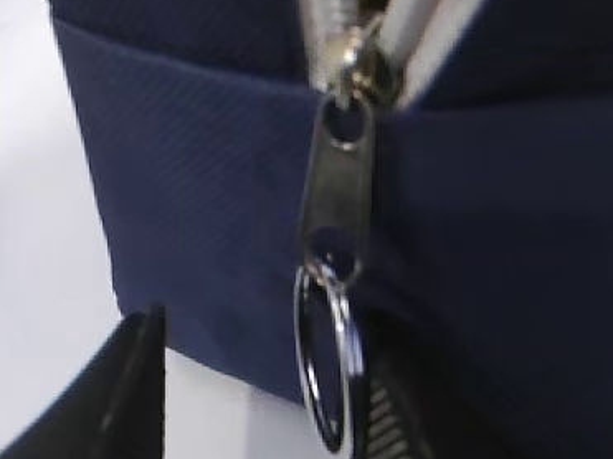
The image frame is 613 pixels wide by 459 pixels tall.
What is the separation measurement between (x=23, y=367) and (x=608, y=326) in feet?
0.48

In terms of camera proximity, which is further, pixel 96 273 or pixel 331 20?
pixel 96 273

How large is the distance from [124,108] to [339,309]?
42 mm

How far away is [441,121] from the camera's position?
0.301 feet

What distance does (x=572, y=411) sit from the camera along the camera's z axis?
12.0 centimetres

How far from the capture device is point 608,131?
0.301 feet

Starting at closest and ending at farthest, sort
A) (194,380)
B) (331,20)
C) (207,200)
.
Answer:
(331,20), (207,200), (194,380)

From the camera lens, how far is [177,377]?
195 millimetres

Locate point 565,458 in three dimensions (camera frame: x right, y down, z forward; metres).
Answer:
(0.039, 0.034, 0.126)

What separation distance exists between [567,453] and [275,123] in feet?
0.22

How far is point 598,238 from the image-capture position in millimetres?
100

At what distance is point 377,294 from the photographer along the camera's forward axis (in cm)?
11.4

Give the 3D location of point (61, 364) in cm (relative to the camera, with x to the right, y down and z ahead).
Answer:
(-6.0, 3.3, 19.9)

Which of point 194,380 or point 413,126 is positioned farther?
point 194,380

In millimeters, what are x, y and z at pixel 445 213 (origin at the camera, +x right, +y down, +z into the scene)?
(17, -2, 100)

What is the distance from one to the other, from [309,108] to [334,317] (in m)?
0.03

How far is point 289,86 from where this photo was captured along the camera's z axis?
0.10 m

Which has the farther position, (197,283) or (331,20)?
(197,283)

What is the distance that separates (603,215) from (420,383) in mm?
29

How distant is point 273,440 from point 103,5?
0.11 meters

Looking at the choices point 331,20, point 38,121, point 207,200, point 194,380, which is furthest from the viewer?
point 38,121

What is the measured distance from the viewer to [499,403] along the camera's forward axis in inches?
4.80

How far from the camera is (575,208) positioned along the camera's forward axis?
0.320 feet
